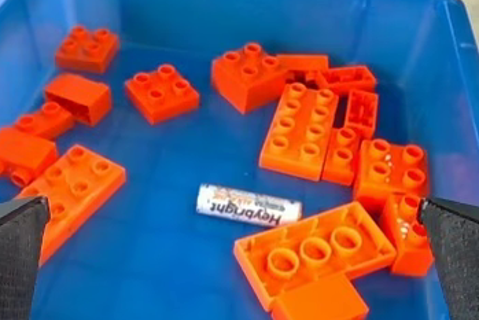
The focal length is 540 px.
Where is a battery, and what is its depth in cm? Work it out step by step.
Location: (223, 202)
Opposite edges: (198, 198), (300, 217)
Size in the image = sqrt((300 - 198)^2 + (217 - 198)^2) = 104 px
Real size: about 4.4 cm
Depth = focal length * real size / size in the image = 540 * 4.4 / 104 = 22.8 cm
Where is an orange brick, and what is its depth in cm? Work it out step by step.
Location: (162, 95)
Opposite edges: (134, 103), (188, 83)
Size in the image = sqrt((188 - 134)^2 + (103 - 83)^2) = 58 px
Real size: about 3.1 cm
Depth = focal length * real size / size in the image = 540 * 3.1 / 58 = 28.9 cm
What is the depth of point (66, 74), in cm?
28.5
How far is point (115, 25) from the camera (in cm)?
32.3
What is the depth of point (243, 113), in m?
0.288
